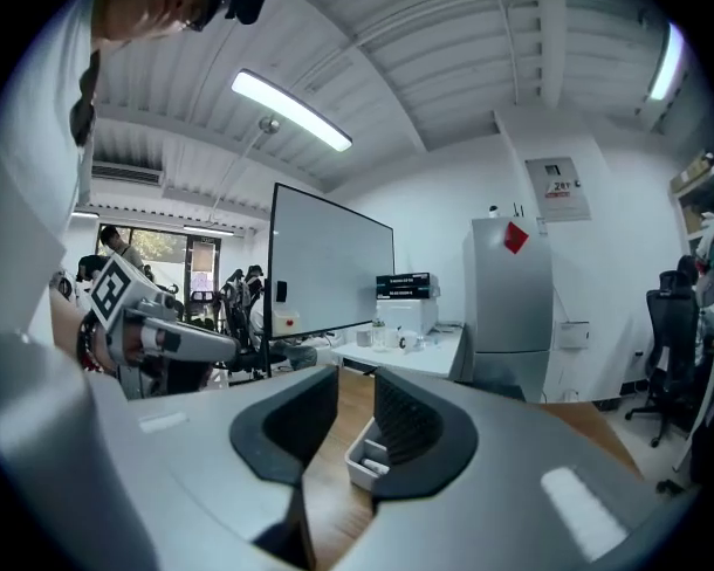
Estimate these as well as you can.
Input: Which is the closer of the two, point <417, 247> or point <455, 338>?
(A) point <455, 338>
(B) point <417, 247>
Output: A
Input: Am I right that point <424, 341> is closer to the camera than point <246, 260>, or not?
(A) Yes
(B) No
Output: A
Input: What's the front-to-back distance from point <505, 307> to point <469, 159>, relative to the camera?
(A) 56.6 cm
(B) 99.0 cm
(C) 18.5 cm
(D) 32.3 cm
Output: A
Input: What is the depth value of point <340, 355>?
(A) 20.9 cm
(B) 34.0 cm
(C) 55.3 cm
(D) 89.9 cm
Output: D
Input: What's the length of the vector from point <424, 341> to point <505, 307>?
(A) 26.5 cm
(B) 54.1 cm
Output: B
